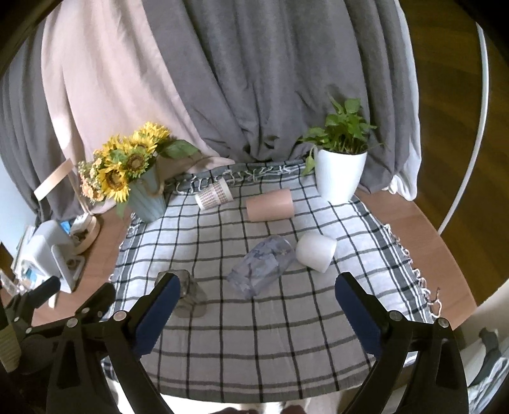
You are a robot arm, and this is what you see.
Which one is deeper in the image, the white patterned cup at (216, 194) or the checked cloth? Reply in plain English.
Given the checked cloth and the white patterned cup at (216, 194), the farther one from the lens is the white patterned cup.

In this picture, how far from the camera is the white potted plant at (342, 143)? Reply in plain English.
Seen from the camera, the white potted plant at (342, 143) lies at a depth of 43.3 cm.

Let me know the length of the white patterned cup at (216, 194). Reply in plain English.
At its longest, the white patterned cup at (216, 194) measures roughly 9.6 cm.

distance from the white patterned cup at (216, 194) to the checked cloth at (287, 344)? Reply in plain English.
The checked cloth at (287, 344) lies at a distance from the white patterned cup at (216, 194) of about 39.3 cm.

